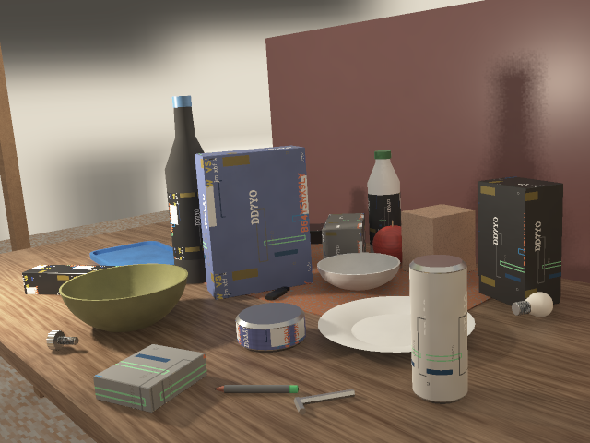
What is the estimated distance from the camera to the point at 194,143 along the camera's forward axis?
100.5 centimetres

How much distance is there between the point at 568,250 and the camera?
1.176 metres

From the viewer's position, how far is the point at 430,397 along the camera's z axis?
58.5 centimetres

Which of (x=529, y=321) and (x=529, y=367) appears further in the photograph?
(x=529, y=321)

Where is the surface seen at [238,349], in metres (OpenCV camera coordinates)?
(-0.068, 0.153, 0.750)

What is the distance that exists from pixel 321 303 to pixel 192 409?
12.50 inches

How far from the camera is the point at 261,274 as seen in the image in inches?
37.49

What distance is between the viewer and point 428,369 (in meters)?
0.581

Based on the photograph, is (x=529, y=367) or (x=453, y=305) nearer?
(x=453, y=305)

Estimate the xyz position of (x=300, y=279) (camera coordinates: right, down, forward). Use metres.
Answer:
(0.009, 0.090, 0.977)

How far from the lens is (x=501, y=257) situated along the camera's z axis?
831 millimetres

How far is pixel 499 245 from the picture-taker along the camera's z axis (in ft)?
2.734

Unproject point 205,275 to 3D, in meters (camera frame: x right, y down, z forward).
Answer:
(-0.147, 0.088, 1.027)

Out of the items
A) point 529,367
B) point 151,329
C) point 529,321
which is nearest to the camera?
point 529,367

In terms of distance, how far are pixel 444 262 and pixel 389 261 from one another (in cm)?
40.9

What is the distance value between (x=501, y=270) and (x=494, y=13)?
1.999ft

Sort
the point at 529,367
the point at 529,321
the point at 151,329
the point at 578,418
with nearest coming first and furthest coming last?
the point at 578,418, the point at 529,367, the point at 529,321, the point at 151,329

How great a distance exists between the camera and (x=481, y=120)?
4.165ft

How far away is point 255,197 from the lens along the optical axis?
0.929 m

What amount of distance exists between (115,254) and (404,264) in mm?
592

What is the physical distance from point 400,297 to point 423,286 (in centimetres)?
28.4

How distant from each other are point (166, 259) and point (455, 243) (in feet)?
1.785
